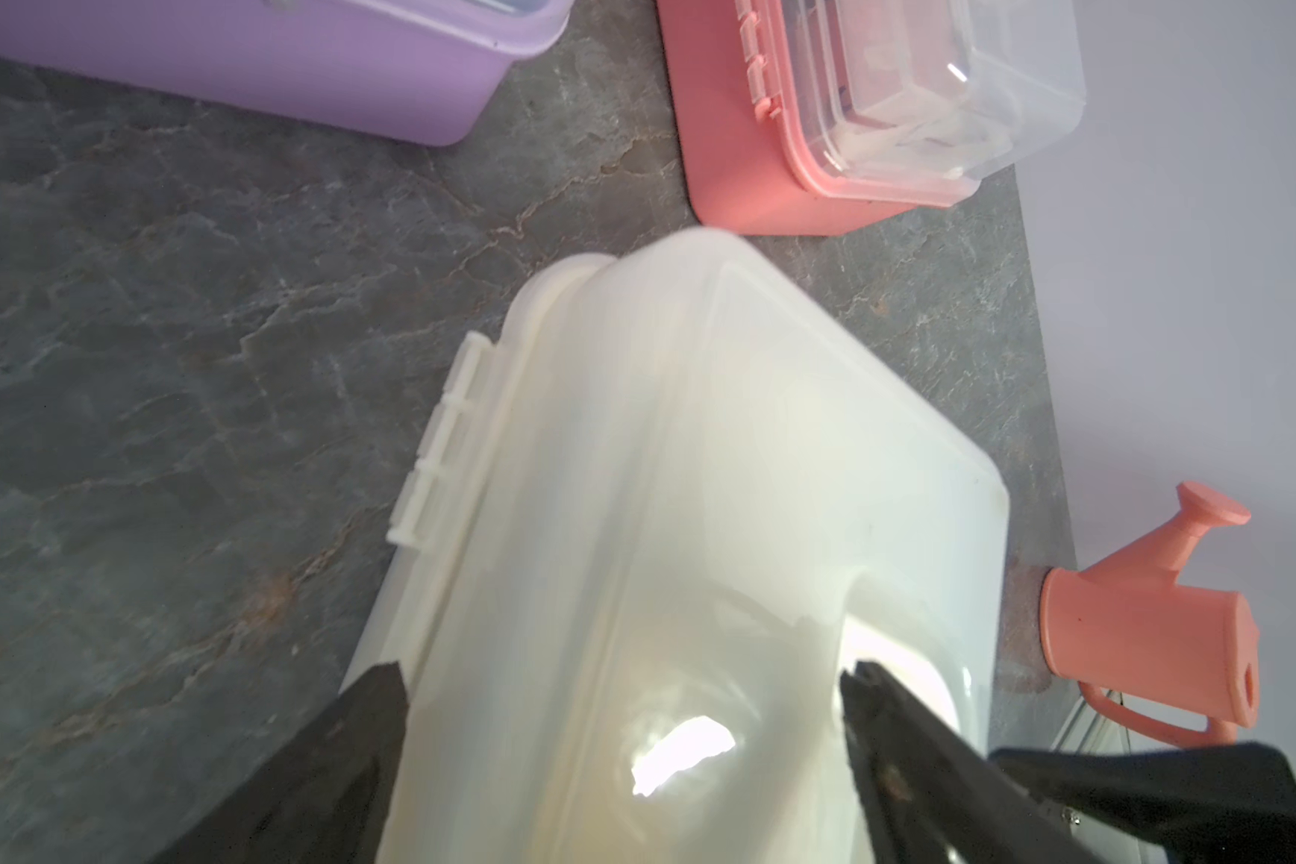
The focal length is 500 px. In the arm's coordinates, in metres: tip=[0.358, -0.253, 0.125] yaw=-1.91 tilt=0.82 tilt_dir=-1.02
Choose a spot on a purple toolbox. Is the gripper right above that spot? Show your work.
Purple toolbox: pixel (239, 45)
Spot straight below the gripper: (613, 694)
Gap right in the picture ≈ -0.071 m
Gap up in the picture ≈ 0.145 m
Picture right, in the arm's axes = (cos(yaw), sin(yaw)) = (cos(-1.91), sin(-1.91)) = (-0.333, -0.943)
Picture up, in the arm's axes = (-sin(yaw), cos(yaw)) = (0.943, -0.333)
Move = gap right × picture right + gap up × picture up = -0.071 × (-0.333, -0.943) + 0.145 × (0.943, -0.333) = (0.160, 0.019) m
New position = tip + move = (0.358, -0.253) + (0.160, 0.019) = (0.518, -0.234) m
Distance to move = √(0.160² + 0.019²) = 0.161 m
Lined up (within 0.02 m)? 0.161 ≥ 0.02, so no
